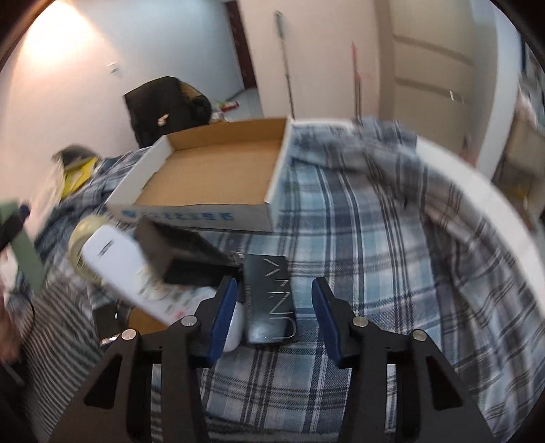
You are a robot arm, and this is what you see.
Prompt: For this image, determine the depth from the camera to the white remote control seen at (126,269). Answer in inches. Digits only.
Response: 4.9

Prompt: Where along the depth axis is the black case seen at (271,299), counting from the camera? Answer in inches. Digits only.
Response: 5.3

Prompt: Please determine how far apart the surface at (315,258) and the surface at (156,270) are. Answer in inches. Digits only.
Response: 4.9

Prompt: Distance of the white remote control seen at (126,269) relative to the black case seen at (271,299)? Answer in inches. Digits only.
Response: 4.3

